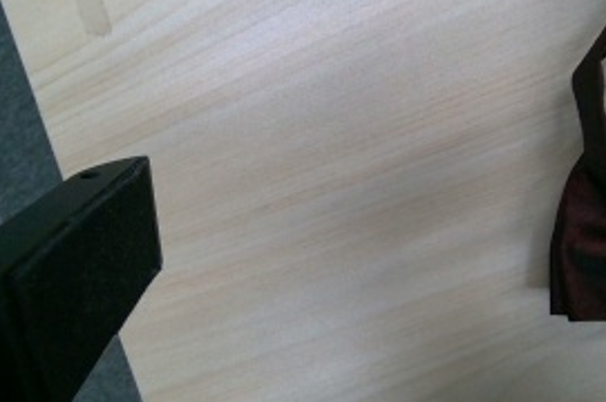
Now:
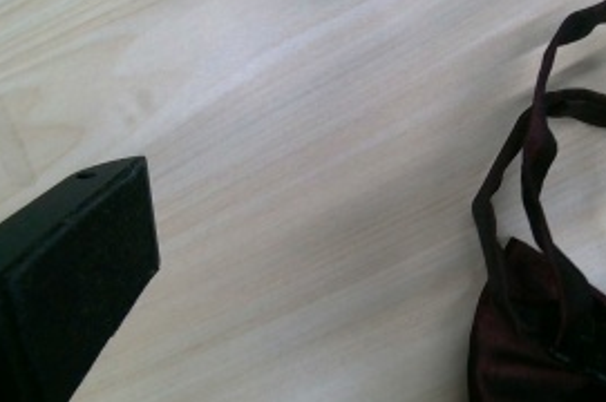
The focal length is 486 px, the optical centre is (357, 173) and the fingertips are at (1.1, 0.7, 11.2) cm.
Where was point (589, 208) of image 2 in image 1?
out of view
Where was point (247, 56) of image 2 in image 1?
out of view
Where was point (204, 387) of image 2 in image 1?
[268, 249]
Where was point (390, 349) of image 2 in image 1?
[466, 225]
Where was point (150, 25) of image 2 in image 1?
out of view
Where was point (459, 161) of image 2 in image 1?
[560, 35]
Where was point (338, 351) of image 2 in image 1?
[410, 224]
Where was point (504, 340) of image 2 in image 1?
[595, 215]
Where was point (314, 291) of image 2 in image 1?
[391, 160]
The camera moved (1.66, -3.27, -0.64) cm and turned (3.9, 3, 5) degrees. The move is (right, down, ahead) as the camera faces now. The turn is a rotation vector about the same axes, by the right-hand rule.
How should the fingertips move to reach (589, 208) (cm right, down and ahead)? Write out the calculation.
Match in image 1: out of view, so can't triangulate
Estimated depth ≈ 15.3 cm
Right of the camera = (x − centre x) × depth ÷ focal length = (589 − 357) × 15.3 ÷ 486 = 7.3 cm
Down from the camera = (y − centre y) × depth ÷ focal length = (208 − 173) × 15.3 ÷ 486 = 1.1 cm
From the fingertips = (right, down, depth) − fingertips = (7.3, 1.1, 15.3) − (1.1, 0.7, 11.2) = (6.2, 0.4, 4.1) cm
Between the fingers? no
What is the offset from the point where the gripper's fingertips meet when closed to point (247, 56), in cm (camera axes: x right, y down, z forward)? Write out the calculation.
Match in image 1: out of view, so can't triangulate
Estimated depth ≈ 16.4 cm
Right of the camera = (x − centre x) × depth ÷ focal length = (247 − 357) × 16.4 ÷ 486 = -3.7 cm
Down from the camera = (y − centre y) × depth ÷ focal length = (56 − 173) × 16.4 ÷ 486 = -3.9 cm
From the fingertips = (right, down, depth) − fingertips = (-3.7, -3.9, 16.4) − (1.1, 0.7, 11.2) = (-4.8, -4.6, 5.2) cm
Between the fingers? no
